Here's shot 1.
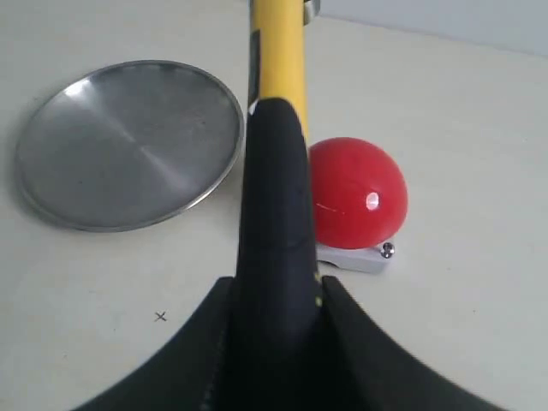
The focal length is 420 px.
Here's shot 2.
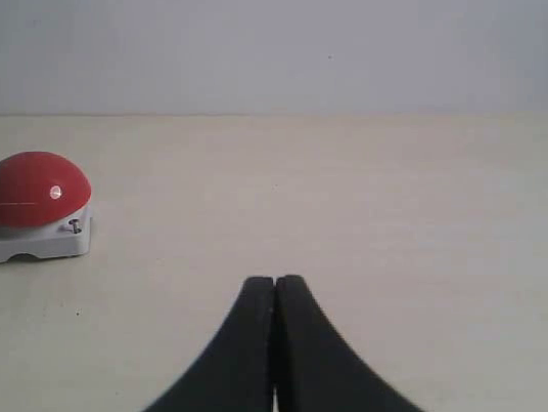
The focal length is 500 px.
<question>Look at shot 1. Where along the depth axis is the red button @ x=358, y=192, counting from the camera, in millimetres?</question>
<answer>270 mm</answer>
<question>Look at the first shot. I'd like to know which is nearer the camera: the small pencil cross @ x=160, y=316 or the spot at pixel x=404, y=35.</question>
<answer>the small pencil cross @ x=160, y=316</answer>
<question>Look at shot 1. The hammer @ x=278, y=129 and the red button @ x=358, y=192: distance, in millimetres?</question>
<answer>170 mm</answer>
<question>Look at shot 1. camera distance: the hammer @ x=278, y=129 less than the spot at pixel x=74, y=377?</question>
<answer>yes</answer>
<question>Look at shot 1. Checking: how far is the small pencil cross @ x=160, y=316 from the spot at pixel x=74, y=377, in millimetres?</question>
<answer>63 mm</answer>
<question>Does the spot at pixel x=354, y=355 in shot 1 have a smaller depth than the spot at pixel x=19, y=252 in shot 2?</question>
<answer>yes</answer>
